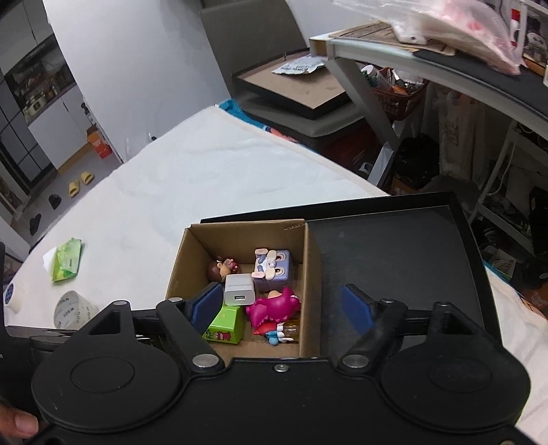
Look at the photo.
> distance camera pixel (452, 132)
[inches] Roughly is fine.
20
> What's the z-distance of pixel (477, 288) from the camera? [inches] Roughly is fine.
10
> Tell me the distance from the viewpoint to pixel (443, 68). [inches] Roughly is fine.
9
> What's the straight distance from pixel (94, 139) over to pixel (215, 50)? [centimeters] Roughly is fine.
168
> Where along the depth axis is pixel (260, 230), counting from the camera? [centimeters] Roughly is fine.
30
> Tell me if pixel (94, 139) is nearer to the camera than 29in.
No.
